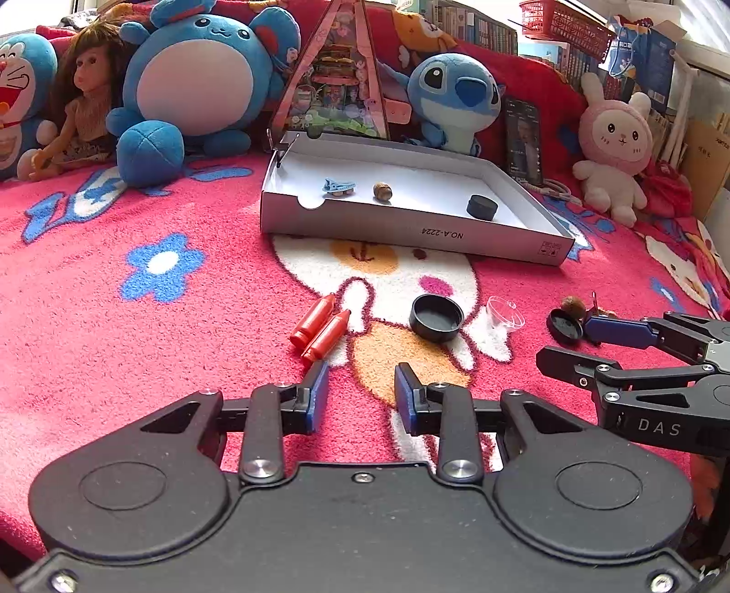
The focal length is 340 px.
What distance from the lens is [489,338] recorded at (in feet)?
0.69

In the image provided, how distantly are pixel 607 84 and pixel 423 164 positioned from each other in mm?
548

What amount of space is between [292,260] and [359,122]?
0.28 m

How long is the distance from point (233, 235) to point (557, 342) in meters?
0.26

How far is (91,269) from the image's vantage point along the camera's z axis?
0.19 meters

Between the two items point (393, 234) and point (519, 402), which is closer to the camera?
point (519, 402)

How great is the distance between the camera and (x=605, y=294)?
289 millimetres

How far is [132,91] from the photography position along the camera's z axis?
0.950ft

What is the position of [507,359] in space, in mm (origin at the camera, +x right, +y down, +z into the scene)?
(92, 46, 200)

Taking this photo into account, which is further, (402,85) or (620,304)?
(402,85)

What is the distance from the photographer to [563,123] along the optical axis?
546mm

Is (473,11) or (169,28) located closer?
(169,28)

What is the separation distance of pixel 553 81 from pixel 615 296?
449 millimetres

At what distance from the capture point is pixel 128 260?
0.671 ft

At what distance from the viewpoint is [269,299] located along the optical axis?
0.21 meters

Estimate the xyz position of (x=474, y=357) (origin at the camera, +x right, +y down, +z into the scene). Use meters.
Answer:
(0.068, 0.043, 0.196)

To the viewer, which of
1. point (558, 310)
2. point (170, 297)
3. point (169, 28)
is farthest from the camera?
point (169, 28)

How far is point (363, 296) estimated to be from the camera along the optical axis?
22.2cm

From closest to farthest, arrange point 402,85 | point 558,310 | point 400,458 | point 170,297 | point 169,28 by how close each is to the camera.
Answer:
1. point 400,458
2. point 170,297
3. point 558,310
4. point 169,28
5. point 402,85

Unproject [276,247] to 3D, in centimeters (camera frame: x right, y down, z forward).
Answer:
(-6.5, -3.0, 25.1)

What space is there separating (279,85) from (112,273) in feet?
1.10

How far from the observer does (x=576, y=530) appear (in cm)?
3.6

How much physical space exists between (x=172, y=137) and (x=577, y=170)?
0.67 metres
